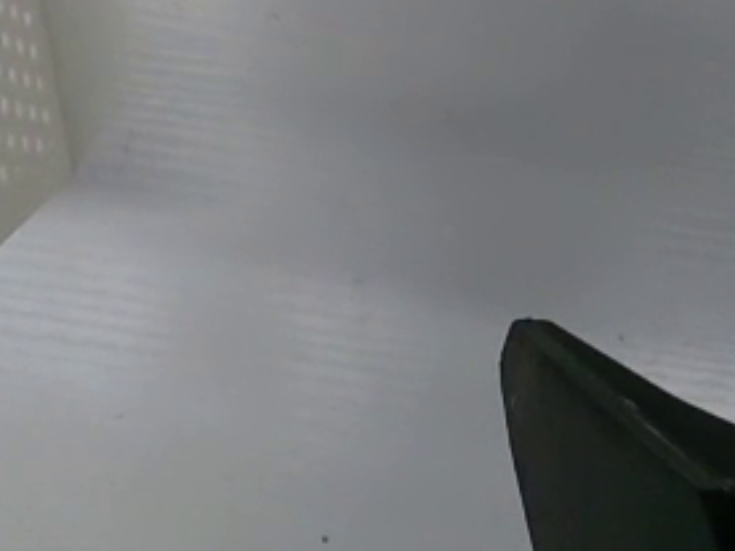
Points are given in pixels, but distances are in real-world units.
Between pixel x=571, y=203 and pixel x=637, y=483, the distance is 8 inches.
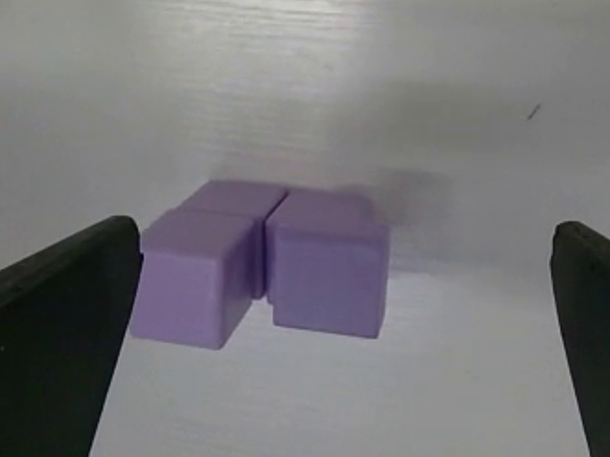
Between pixel x=179, y=170 and pixel x=360, y=142, the distance is 3 inches.
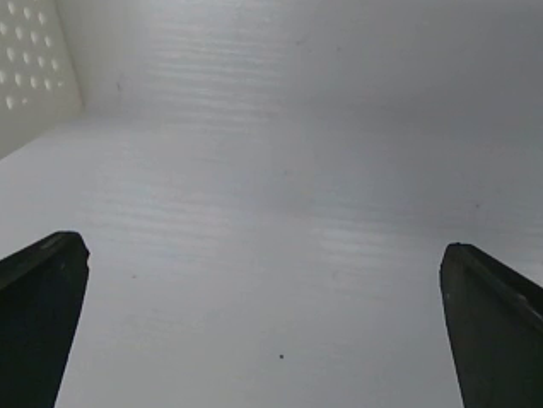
Between pixel x=446, y=222 and pixel x=311, y=366, the distance is 4 inches.
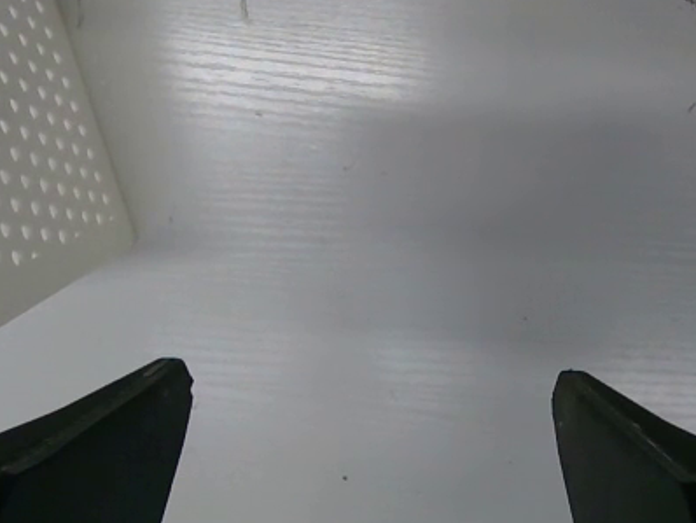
Between pixel x=688, y=114 and pixel x=189, y=60, the distance is 8 inches.
